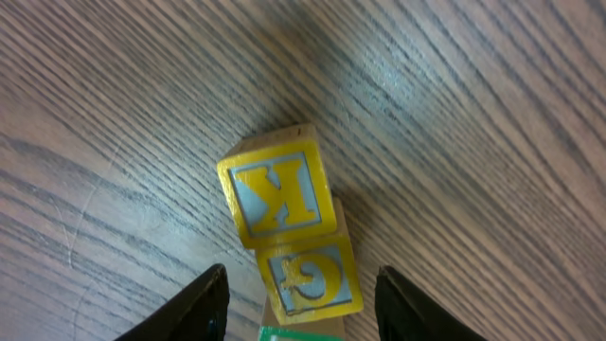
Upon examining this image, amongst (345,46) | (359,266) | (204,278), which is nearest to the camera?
(204,278)

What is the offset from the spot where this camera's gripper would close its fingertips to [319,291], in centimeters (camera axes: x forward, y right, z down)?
(0.2, 0.6, 0.4)

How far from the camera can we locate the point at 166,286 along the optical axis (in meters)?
0.135

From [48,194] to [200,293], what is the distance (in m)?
0.096

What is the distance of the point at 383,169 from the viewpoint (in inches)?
4.59

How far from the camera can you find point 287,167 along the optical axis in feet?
0.281

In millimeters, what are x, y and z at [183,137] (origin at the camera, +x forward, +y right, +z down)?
(115, -44, -12)

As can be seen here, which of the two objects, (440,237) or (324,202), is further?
(440,237)

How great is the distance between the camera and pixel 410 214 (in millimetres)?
121

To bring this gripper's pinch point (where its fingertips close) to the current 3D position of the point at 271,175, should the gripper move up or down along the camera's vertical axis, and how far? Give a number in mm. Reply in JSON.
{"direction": "up", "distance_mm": 33}

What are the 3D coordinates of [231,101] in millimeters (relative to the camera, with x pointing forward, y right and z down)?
(111, -25, -24)

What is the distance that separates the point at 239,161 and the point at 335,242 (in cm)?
3.7

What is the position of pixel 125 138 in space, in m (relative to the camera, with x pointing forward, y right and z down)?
(0.116, -0.067, -0.012)

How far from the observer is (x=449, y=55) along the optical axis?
4.12 inches

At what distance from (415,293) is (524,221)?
0.259ft

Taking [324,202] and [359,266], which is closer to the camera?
[324,202]

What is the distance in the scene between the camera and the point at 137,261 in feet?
0.431

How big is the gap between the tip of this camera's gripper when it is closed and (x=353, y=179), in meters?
0.044

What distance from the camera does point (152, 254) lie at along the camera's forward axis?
130mm

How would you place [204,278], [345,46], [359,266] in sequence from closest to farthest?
[204,278] → [345,46] → [359,266]

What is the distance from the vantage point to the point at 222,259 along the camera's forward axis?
13.0cm

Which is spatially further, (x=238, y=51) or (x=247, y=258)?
(x=247, y=258)

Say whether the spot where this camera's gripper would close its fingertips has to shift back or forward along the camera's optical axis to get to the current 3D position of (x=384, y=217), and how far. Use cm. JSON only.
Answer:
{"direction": "forward", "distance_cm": 2.7}

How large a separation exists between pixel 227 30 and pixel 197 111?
30 millimetres

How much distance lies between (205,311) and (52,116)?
9.7 cm

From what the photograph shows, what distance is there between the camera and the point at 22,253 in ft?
0.433

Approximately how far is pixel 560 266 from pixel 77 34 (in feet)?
0.677
